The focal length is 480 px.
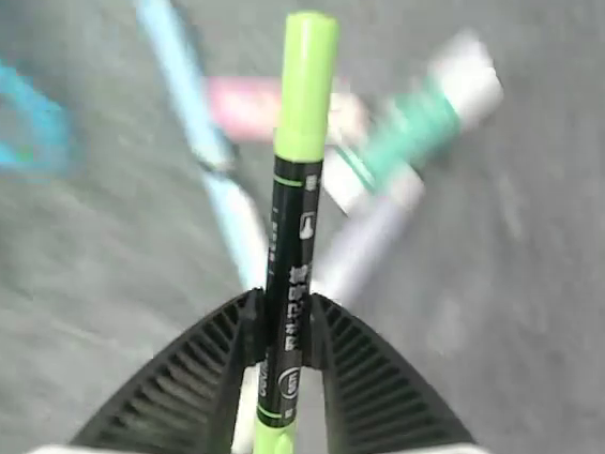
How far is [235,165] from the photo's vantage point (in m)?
0.213

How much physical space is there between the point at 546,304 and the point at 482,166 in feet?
0.220

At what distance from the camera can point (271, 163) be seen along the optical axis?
21.3 centimetres

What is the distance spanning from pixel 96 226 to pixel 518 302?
18.9 cm

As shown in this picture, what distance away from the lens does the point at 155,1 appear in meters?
0.208

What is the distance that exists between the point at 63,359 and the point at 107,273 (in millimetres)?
43

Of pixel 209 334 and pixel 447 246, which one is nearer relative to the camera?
pixel 209 334

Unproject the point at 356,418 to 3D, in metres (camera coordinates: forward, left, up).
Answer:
(0.090, -0.010, -0.036)

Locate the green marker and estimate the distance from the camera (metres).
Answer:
[302, 135], 0.110 metres

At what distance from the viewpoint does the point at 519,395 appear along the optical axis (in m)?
0.211

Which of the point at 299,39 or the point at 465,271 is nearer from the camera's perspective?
the point at 299,39

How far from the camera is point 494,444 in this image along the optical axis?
0.693 ft

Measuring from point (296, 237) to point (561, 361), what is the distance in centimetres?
15.7

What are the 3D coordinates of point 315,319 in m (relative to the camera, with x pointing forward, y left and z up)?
(0.123, -0.003, -0.024)

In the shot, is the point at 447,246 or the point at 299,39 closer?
the point at 299,39

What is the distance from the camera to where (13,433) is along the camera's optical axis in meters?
0.220

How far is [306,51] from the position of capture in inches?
4.07

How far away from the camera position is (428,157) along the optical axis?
0.210 metres
